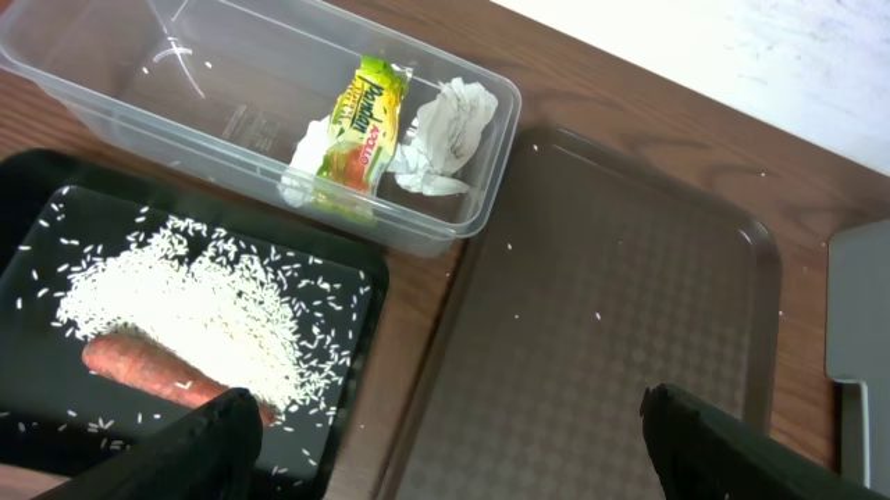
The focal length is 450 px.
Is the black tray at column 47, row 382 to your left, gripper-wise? yes
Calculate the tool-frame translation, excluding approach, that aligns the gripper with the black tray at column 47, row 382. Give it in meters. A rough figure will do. 0.27 left, 0.14 down
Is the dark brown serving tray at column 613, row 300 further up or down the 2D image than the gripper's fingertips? up
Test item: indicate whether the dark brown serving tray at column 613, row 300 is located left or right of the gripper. right
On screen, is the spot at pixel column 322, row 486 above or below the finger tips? below
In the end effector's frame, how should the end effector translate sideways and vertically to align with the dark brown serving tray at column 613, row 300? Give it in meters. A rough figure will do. 0.15 right, 0.15 down
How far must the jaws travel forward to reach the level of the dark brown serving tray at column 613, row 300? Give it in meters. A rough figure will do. 0.27
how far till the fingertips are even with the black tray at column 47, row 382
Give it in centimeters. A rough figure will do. 16
